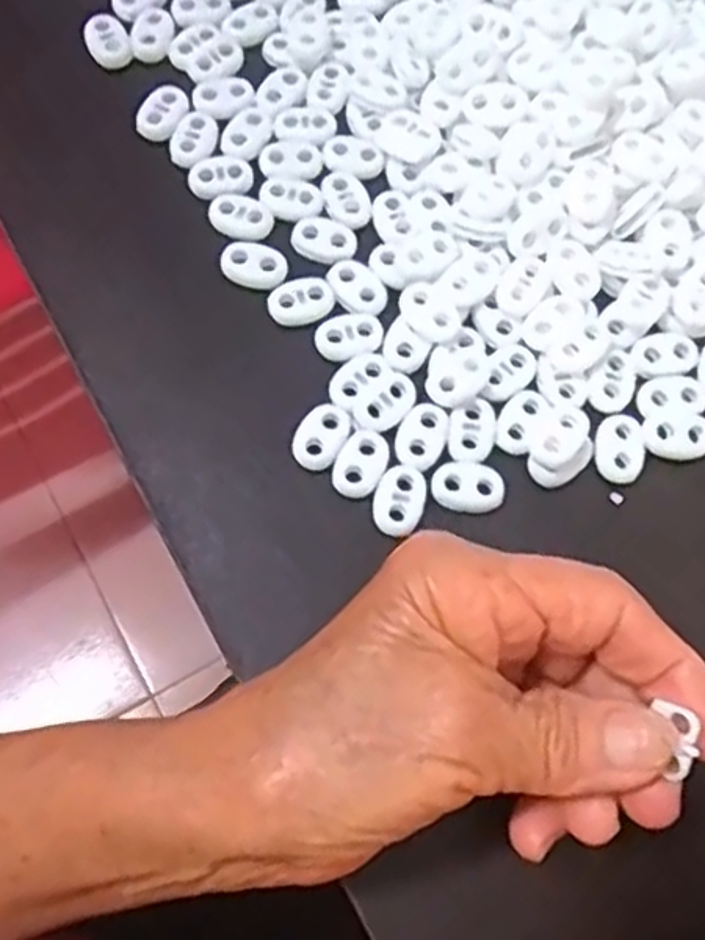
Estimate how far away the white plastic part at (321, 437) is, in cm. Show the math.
Edges: (339, 407), (302, 468)
Actual size ≈ 2.2 cm
Size in pixels = √((339 - 302)² + (468 - 407)²) = 71 px
Focal length ≈ 910 px
Depth = focal length × actual size / size in pixels = 910 × 2.2 / 71 = 28.2 cm
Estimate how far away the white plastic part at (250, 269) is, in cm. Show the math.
Edges: (219, 266), (288, 266)
Actual size ≈ 2.3 cm
Size in pixels = 288 - 219 = 69 px
Depth = focal length × actual size / size in pixels = 910 × 2.3 / 69 = 30.3 cm
